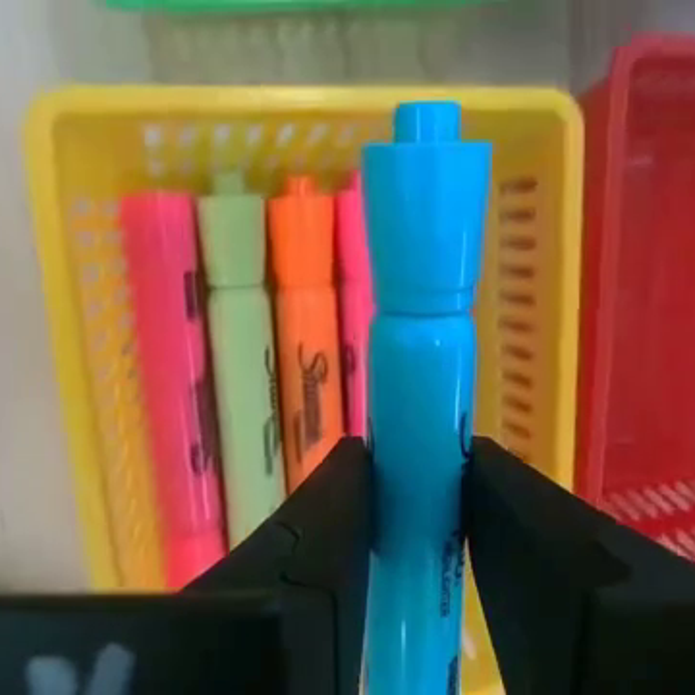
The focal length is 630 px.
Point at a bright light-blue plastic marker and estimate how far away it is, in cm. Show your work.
Position in the image: (423, 172)
Opposite edges: (369, 398), (472, 398)
Size in pixels = 472 − 369 = 103 px
Real size ≈ 1.5 cm
Depth = focal length × real size ÷ size in pixels = 630 × 1.5 ÷ 103 = 9.2 cm
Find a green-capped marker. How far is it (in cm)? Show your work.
Position in the image: (230, 209)
Opposite edges: (213, 360), (275, 355)
Size in pixels = √((275 − 213)² + (360 − 355)²) = 62 px
Real size ≈ 1.6 cm
Depth = focal length × real size ÷ size in pixels = 630 × 1.6 ÷ 62 = 16.3 cm
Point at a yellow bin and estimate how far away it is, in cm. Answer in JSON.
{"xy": [118, 138], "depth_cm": 12.4}
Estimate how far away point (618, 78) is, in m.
0.14
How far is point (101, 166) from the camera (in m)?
0.13
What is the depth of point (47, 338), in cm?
17.0
